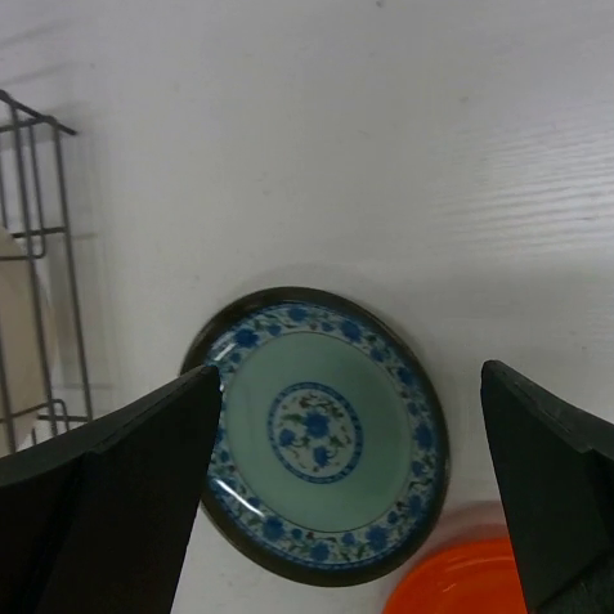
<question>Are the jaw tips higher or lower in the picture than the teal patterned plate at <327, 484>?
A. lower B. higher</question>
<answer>B</answer>
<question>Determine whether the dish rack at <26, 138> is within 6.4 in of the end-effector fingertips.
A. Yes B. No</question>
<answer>B</answer>
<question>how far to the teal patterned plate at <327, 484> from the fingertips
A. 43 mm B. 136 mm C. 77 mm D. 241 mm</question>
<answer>B</answer>
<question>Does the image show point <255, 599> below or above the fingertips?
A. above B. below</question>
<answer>B</answer>
